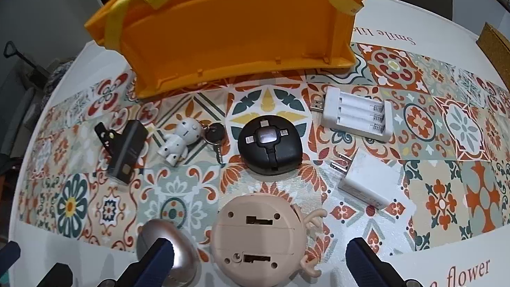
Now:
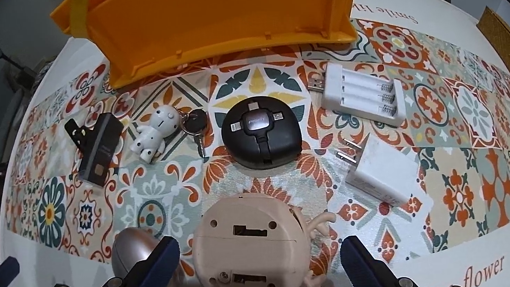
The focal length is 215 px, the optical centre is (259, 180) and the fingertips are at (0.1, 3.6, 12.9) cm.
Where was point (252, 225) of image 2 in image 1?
[261, 216]
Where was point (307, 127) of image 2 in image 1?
[308, 142]
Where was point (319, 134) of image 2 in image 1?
[318, 147]
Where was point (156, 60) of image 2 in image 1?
[179, 76]
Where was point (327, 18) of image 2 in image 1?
[329, 46]
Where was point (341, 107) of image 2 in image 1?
[337, 125]
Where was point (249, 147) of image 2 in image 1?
[260, 157]
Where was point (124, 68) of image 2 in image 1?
[150, 80]
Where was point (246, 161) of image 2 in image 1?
[257, 168]
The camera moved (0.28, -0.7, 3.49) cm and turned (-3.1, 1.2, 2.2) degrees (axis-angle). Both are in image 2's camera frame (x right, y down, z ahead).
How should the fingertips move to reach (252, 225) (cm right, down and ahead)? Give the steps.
In image 1: (261, 216)
Lens distortion: small
With the camera's turn undone = (261, 216) rotated by (3.1, -1.2, -2.2) degrees = (258, 204)
Shift in y = 204 - 225 = -21 px
Pixels from centre = 204 - 180 = 24 px
Depth = (focal length * move down - pixels from centre * move ahead) / shift = (215 * (-0.7) - 24 * 3.49) / (-21) = (-150.5 - 83.76) / (-21) = -234.26 / (-21) = 11.2 cm
Right of the camera = (x - centre x) * depth / focal length = (252 - 259) * 11.2 / 215 = -0.4 cm
Down from the camera = (y - centre y) * depth / focal length = (225 - 180) * 11.2 / 215 = 2.3 cm
Offset = (right, down, depth) - fingertips = (-0.4, 2.3, 11.2) - (0.1, 3.6, 12.9) = (-0.5, -1.3, -1.7) cm
If I closed now, would that point be between the fingertips? maybe
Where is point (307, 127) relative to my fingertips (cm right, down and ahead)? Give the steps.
In image 1: (308, 142)
Lens distortion: small
With the camera's turn undone = (308, 142) rotated by (3.1, -1.2, -2.2) degrees = (302, 128)
Shift in x = 302 - 307 = -5 px, too small to triangulate
Depth ~ 16.6 cm
Right of the camera ~ 3.9 cm
Down from the camera ~ -4.2 cm
Offset = (right, down, depth) - fingertips = (3.9, -4.2, 16.6) - (0.1, 3.6, 12.9) = (3.8, -7.8, 3.7) cm
If I closed now, would that point be between the fingertips? no
